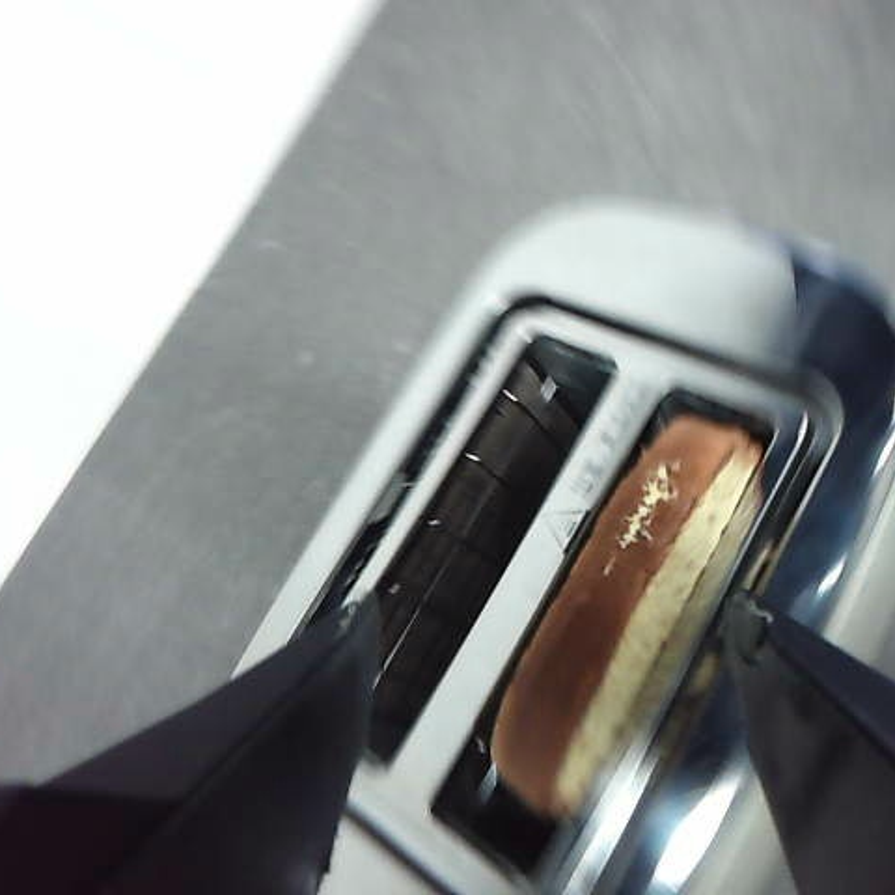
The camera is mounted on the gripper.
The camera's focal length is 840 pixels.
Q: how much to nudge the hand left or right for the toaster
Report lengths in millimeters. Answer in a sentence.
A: The horizontal offset in the image from the tool tip to the toaster is 20 mm to the right.
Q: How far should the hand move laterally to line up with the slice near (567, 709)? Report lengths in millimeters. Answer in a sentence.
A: Measured left/right from the fingertips, the slice sits 3 mm to the right.
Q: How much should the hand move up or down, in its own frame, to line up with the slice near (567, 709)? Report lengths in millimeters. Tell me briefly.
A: You'd move 44 mm down.
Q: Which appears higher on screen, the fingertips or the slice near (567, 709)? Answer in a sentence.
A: The fingertips are higher in the picture.
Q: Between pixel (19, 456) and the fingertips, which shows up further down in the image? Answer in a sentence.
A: The fingertips are further down in the image.
